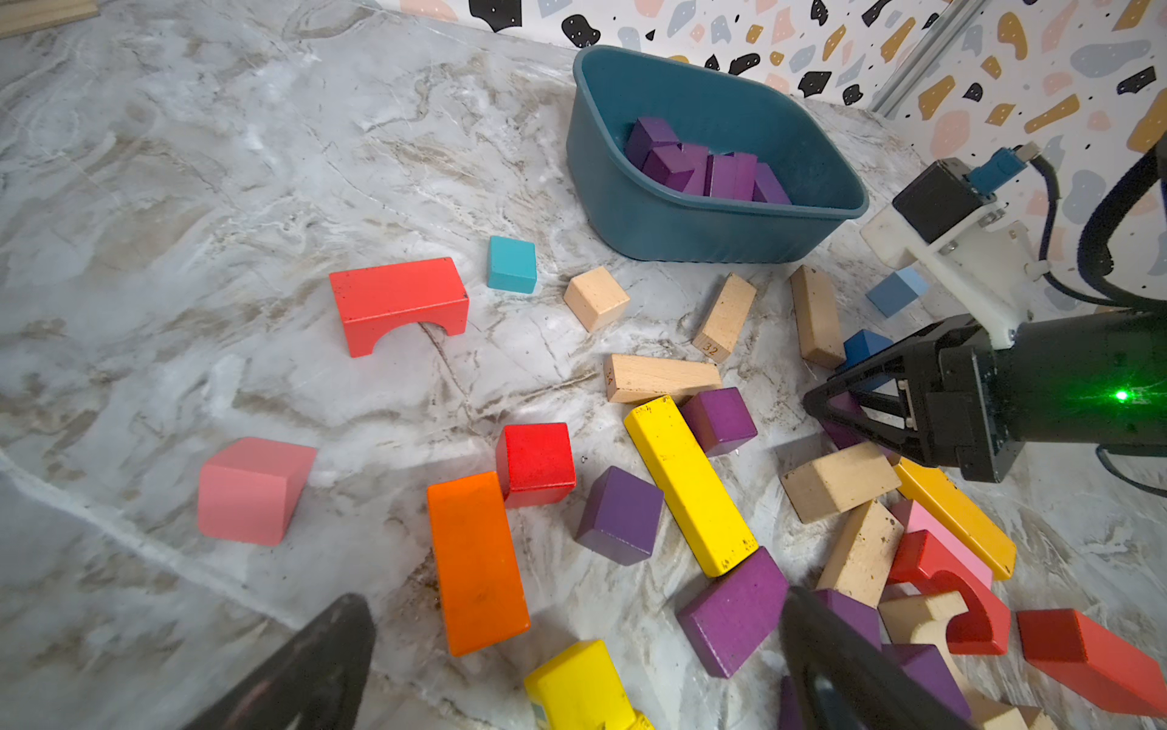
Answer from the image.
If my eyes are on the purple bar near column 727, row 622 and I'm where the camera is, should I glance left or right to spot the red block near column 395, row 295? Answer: left
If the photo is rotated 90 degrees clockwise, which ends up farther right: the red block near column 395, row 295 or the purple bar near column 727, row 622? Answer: the red block
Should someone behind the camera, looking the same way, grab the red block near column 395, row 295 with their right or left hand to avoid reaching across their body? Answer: left
